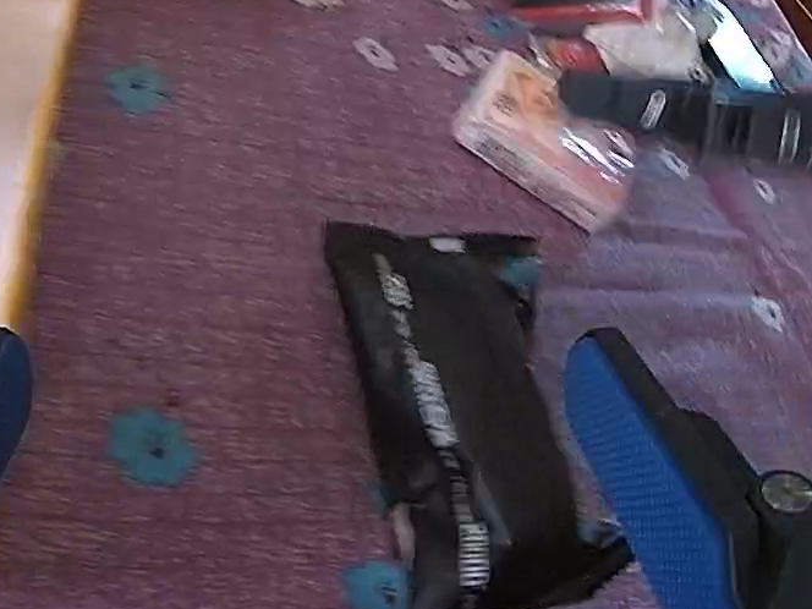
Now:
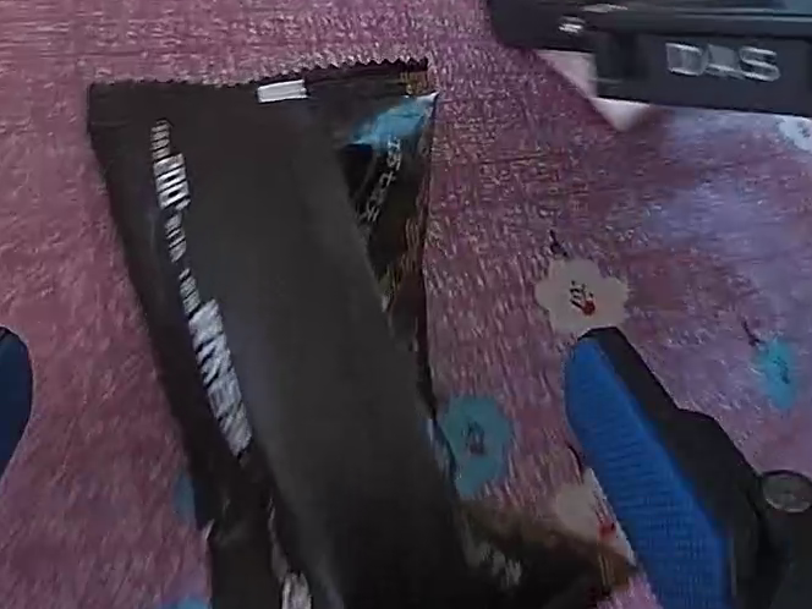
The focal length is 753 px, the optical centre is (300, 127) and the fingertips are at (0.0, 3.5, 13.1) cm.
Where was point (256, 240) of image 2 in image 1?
[454, 331]
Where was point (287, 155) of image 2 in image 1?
[468, 283]
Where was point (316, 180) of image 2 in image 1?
[488, 300]
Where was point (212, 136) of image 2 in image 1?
[415, 265]
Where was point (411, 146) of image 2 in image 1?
[532, 288]
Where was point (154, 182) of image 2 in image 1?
[382, 289]
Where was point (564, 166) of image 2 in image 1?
[605, 319]
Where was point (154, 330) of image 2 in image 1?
[368, 383]
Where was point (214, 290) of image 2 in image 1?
[430, 357]
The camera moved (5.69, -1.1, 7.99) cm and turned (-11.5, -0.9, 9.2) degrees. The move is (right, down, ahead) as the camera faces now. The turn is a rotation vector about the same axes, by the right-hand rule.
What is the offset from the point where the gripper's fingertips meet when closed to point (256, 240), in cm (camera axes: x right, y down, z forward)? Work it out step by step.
Match in image 1: (454, 331)
Lens distortion: small
Without the rotation = (454, 331) rotated by (11.5, 0.9, -9.2) degrees = (480, 149)
Disparity in x = 480 - 256 = 224 px
Pixels from centre = 480 - 300 = 180 px
Depth = (focal length · move right - pixels from centre · move ahead) / disparity = (753 · 5.69 - 180 · 7.99) / 224 = (4284.57 - 1438.2) / 224 = 2846.37 / 224 = 12.7 cm
Right of the camera = (x - centre x) · depth / focal length = (256 - 300) · 12.7 / 753 = -0.7 cm
Down from the camera = (y - centre y) · depth / focal length = (240 - 127) · 12.7 / 753 = 1.9 cm
From the fingertips = (right, down, depth) - fingertips = (-0.7, 1.9, 12.7) - (0.0, 3.5, 13.1) = (-0.7, -1.6, -0.4) cm
Between the fingers? maybe
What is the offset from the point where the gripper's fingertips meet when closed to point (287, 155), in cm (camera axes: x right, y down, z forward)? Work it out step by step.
Match in image 1: (468, 283)
Lens distortion: small
Without the rotation = (468, 283) rotated by (11.5, 0.9, -9.2) degrees = (488, 101)
Disparity in x = 488 - 287 = 201 px
Pixels from centre = 488 - 300 = 188 px
Depth = (focal length · move right - pixels from centre · move ahead) / disparity = (753 · 5.69 - 188 · 7.99) / 201 = (4284.57 - 1502.12) / 201 = 2782.45 / 201 = 13.8 cm
Right of the camera = (x - centre x) · depth / focal length = (287 - 300) · 13.8 / 753 = -0.2 cm
Down from the camera = (y - centre y) · depth / focal length = (155 - 127) · 13.8 / 753 = 0.5 cm
From the fingertips = (right, down, depth) - fingertips = (-0.2, 0.5, 13.8) - (0.0, 3.5, 13.1) = (-0.2, -3.0, 0.7) cm
Between the fingers? no
